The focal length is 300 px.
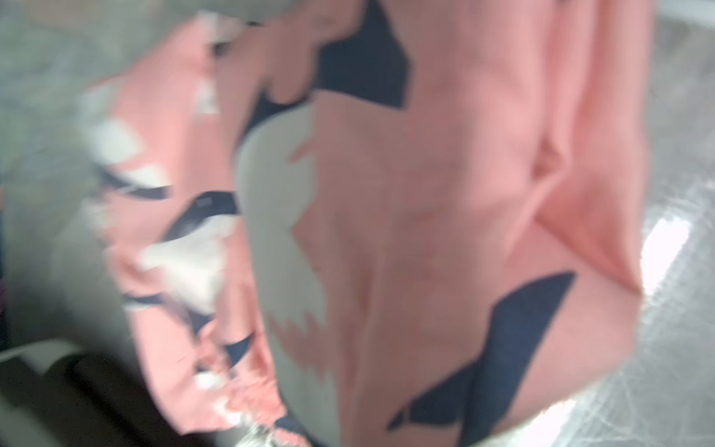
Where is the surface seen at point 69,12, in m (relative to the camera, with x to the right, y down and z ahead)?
(-0.236, -0.162, 0.268)

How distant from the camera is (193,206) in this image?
16.9cm

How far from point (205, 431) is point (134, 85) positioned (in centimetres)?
27.3

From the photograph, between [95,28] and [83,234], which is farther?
[83,234]

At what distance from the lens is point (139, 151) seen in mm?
167

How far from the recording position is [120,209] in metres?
0.183

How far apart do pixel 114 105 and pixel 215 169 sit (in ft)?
0.206

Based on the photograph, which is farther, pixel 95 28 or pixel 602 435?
pixel 95 28

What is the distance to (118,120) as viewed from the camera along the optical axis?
165 mm

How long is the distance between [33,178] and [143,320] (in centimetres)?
25.7

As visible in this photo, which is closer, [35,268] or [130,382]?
[130,382]

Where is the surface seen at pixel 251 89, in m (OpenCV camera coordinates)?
(-0.045, -0.055, 0.134)

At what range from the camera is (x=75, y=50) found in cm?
27.2

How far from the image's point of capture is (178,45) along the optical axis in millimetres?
157

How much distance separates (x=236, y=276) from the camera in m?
0.167

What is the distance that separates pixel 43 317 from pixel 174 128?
1.261 ft

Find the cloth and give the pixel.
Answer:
[421,201]

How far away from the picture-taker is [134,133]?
16.5cm
